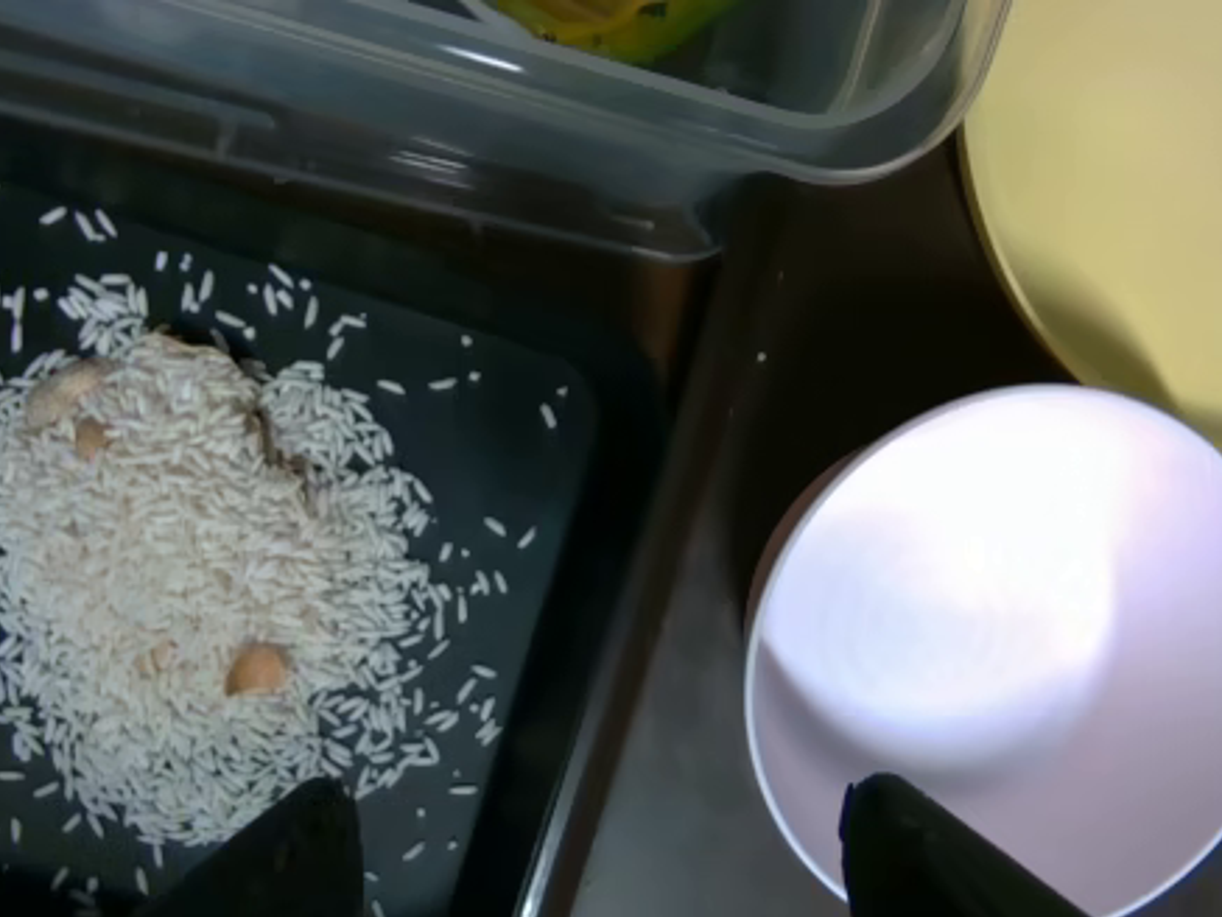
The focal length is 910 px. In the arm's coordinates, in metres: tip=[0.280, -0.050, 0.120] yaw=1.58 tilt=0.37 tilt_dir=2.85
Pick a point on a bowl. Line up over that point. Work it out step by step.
Bowl: pixel (1024, 599)
Spot straight below the gripper: (531, 587)
Offset right in the picture ≈ 0.125 m
Offset up in the picture ≈ -0.004 m
Picture right, in the arm's axes = (cos(yaw), sin(yaw)) = (cos(1.58), sin(1.58)) = (-0.009, 1.000)
Picture up, in the arm's axes = (-sin(yaw), cos(yaw)) = (-1.000, -0.009)
Move = offset right × picture right + offset up × picture up = 0.125 × (-0.009, 1.000) + (-0.004) × (-1.000, -0.009) = (0.003, 0.125) m
Goal = tip + move = (0.280, -0.050) + (0.003, 0.125) = (0.283, 0.075) m
Distance to move = √(0.003² + 0.125²) = 0.125 m
Lined up before the move (within 0.02 m)? 0.125 ≥ 0.02, so no
